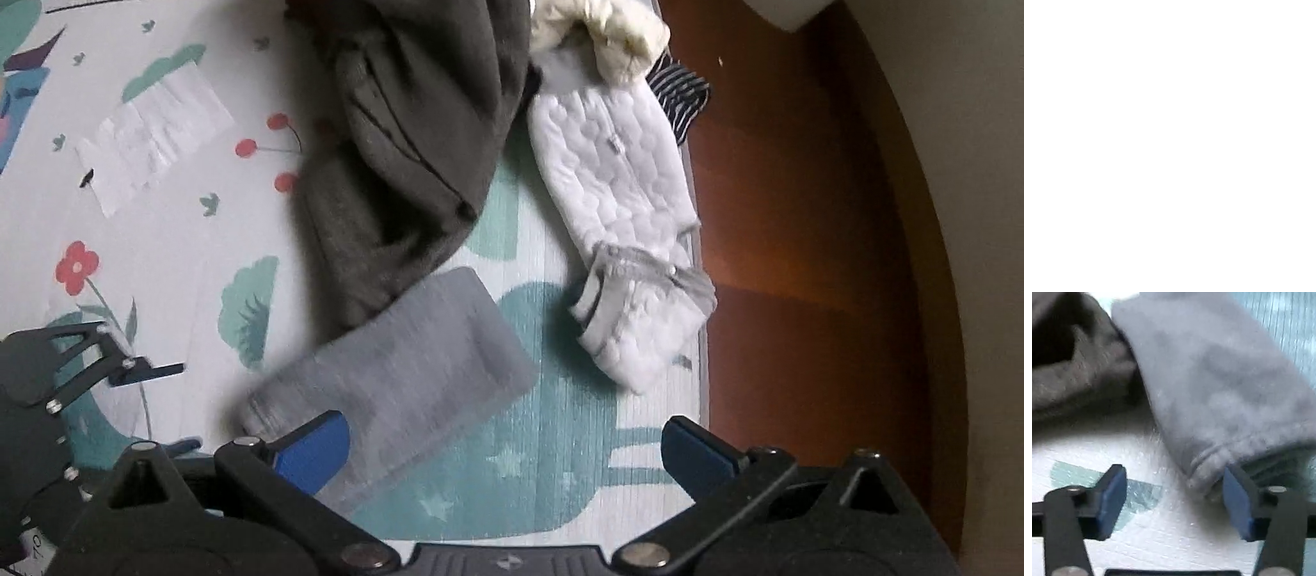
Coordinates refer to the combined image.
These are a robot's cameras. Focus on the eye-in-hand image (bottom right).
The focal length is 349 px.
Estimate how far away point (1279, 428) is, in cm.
22.2
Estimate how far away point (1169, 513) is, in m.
0.251
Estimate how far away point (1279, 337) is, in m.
0.336
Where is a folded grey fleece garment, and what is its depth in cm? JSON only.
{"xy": [1218, 371], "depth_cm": 26.3}
